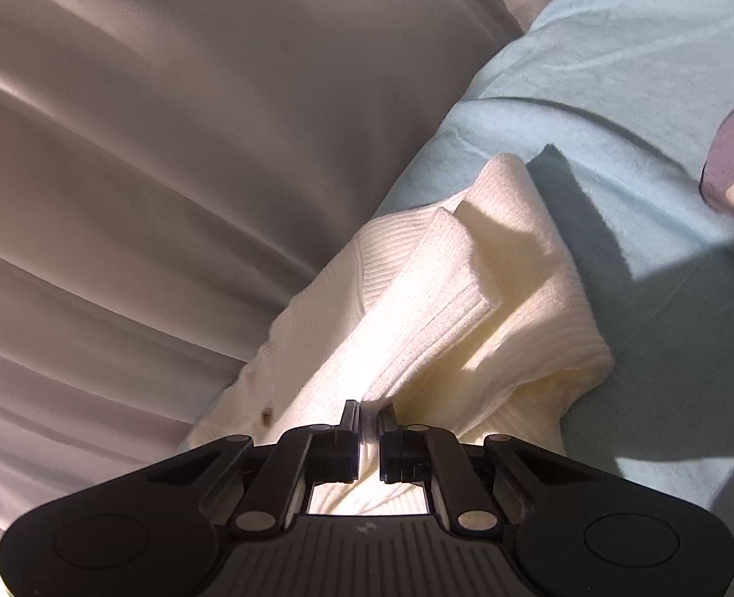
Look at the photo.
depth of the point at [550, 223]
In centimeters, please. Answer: 12.6 cm
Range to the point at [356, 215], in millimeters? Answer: 383 mm
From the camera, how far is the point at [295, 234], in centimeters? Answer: 38.0 cm
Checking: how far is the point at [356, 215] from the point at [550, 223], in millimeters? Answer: 275 mm
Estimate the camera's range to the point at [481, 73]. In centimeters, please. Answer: 22.6 cm
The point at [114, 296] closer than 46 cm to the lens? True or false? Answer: true
